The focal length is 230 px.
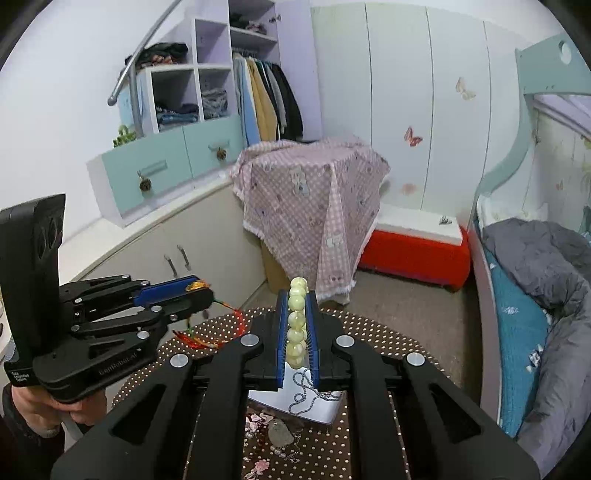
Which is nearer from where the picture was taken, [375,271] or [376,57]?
[376,57]

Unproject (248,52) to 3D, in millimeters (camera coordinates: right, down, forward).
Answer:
(-303, -1254, 1107)

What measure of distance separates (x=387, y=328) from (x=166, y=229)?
2.481 feet

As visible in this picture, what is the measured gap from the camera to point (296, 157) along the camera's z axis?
3.152ft

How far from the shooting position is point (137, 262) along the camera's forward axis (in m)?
0.645

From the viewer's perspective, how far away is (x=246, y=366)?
0.224 ft

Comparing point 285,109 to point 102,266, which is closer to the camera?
point 102,266

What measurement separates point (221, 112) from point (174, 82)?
0.308 meters

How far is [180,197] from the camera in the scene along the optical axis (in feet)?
2.780

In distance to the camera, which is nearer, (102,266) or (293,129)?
(102,266)

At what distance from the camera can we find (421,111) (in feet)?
3.460

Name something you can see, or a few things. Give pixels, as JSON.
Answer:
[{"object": "pale bead bracelet", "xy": [297, 317]}]

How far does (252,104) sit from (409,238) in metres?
1.118

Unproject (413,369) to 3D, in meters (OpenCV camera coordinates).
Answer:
(0.038, 0.041, 0.058)

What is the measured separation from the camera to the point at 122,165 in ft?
1.960

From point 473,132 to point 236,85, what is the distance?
138.2cm

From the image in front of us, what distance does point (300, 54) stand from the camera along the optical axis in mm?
1114

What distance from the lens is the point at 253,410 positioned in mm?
250
